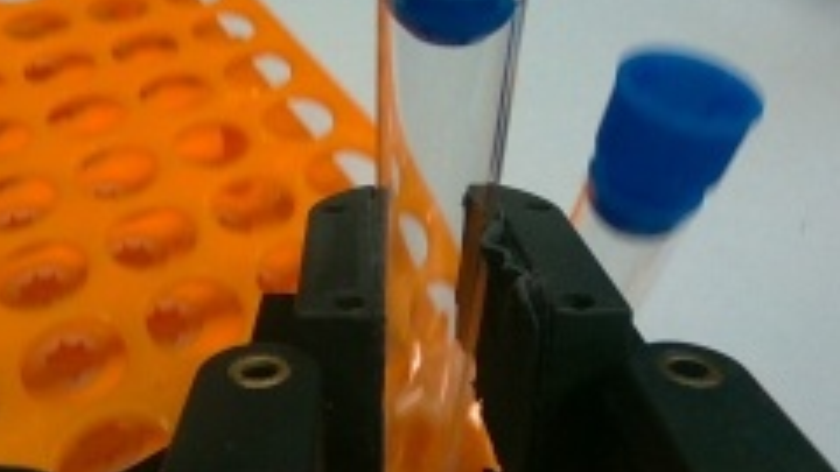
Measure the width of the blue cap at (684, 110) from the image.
Around 0.6 inches
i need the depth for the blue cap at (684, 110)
Around 3.4 inches
